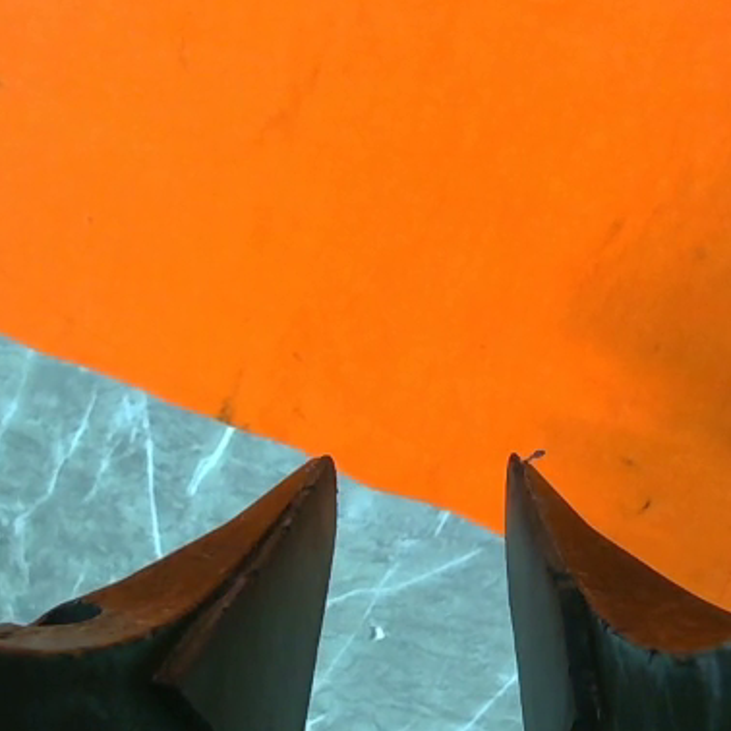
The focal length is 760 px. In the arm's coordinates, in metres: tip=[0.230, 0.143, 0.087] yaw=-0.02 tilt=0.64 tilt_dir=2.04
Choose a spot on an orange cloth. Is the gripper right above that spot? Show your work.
Orange cloth: at (447, 175)
Going straight down, the gripper lands at: (518, 369)
Gap right in the image: about -0.021 m
Gap up in the image: about 0.054 m
Image right, in the arm's axes = (cos(yaw), sin(yaw)) = (cos(-0.02), sin(-0.02)) = (1.000, -0.020)
Image up, in the arm's axes = (-sin(yaw), cos(yaw)) = (0.020, 1.000)
Move = gap right * image right + gap up * image up = -0.021 * (1.000, -0.020) + 0.054 * (0.020, 1.000) = (-0.020, 0.054) m
Goal = tip + move = (0.230, 0.143) + (-0.020, 0.054) = (0.210, 0.197) m
Length of the move = sqrt((-0.020)^2 + 0.054^2) = 0.058 m
Lined up (within 0.02 m)? 0.058 >= 0.02, so no
